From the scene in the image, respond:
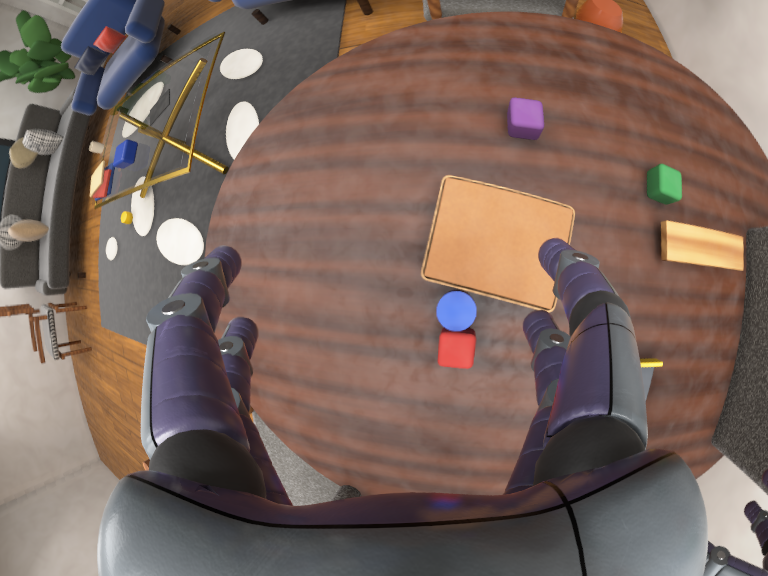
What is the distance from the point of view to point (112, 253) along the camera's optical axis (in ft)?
5.977

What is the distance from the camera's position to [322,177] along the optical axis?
470 millimetres

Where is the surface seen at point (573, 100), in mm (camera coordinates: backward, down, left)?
(-349, -306, -309)

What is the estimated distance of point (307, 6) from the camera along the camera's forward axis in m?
1.223

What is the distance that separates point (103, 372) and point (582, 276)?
3.812m

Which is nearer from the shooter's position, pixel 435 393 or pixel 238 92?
pixel 435 393

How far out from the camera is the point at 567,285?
0.101 metres

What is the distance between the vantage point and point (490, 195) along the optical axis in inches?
13.43

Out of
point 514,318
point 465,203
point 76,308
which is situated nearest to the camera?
point 465,203

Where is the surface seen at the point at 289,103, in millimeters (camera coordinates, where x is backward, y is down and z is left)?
(-481, -357, 183)

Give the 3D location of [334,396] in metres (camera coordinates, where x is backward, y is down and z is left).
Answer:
(-0.490, 0.188, 0.086)

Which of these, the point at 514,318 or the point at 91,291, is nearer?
the point at 514,318

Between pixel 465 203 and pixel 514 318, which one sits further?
pixel 514 318

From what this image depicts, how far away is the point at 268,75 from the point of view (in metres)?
1.309

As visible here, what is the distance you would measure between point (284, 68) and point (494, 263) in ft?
5.448

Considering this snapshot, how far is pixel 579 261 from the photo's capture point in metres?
0.106

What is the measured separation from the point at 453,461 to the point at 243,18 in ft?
8.807

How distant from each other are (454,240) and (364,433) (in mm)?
358

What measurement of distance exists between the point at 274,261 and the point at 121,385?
2937mm

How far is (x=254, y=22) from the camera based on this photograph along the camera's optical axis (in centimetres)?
133.1

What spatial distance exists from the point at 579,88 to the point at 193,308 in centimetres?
57.7

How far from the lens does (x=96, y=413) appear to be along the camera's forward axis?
7.779 feet

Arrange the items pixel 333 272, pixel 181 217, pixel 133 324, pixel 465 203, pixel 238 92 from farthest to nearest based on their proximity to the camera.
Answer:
pixel 133 324
pixel 181 217
pixel 238 92
pixel 333 272
pixel 465 203
